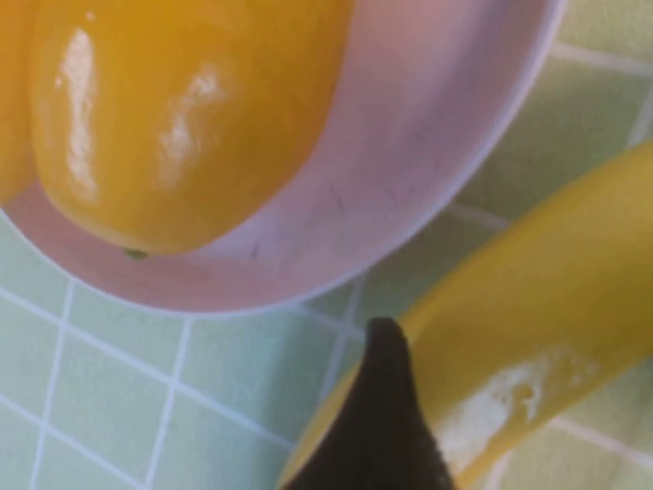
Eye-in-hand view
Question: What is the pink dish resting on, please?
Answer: A green surface with white grid lines

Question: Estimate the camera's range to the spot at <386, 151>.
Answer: 15.8 cm

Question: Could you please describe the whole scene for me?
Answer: A pink dish holding shiny orange-yellow items that look like fruit sits on a pale green surface with a grid of white lines. Beside it lies a long yellow object that looks like a banana. A dark, blurry gripper finger reaches in from the bottom edge, in front of the yellow object.

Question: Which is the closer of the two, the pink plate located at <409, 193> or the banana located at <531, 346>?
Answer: The banana

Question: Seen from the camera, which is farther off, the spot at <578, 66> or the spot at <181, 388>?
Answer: The spot at <181, 388>

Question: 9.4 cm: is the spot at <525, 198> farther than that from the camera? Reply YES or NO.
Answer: YES

